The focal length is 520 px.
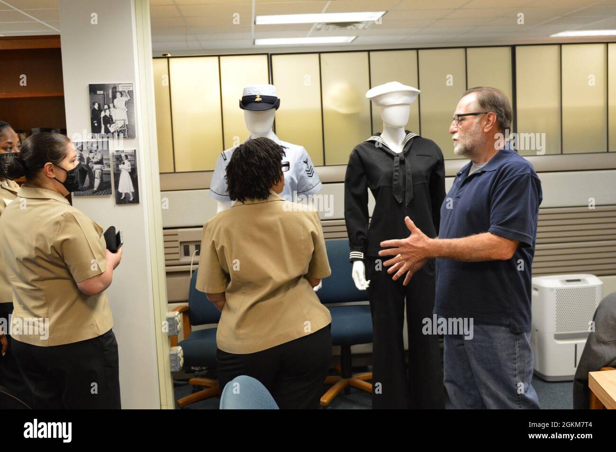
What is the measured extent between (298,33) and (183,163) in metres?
2.08

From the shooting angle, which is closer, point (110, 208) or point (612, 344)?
point (612, 344)

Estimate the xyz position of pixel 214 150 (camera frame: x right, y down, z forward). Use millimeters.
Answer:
(-759, -616, 4215)

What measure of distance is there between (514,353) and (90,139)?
227cm

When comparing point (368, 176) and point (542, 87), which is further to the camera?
point (542, 87)

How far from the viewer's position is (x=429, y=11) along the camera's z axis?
4.58 metres

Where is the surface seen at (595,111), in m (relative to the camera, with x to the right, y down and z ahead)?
(2.50, -0.99, 4.49)

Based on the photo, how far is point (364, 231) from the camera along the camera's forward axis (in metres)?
2.84

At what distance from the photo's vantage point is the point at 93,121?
270 centimetres

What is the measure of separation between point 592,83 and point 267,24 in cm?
294

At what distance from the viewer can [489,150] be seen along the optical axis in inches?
84.8

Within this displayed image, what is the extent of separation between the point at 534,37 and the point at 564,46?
1.84 metres

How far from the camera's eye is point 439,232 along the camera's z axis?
2.31m

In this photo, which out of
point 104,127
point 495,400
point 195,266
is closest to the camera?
point 495,400

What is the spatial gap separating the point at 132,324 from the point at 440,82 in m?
3.16

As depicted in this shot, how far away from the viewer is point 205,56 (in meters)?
4.19

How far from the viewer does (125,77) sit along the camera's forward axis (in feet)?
8.79

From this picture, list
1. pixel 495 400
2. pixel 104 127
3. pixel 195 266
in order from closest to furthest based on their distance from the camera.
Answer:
pixel 495 400 < pixel 104 127 < pixel 195 266

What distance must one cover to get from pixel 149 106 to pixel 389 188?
138cm

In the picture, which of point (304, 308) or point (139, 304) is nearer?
point (304, 308)

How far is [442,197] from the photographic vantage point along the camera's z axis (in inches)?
116

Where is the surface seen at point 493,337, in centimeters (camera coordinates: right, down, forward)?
(72, 43, 201)

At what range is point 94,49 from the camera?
2.65 metres
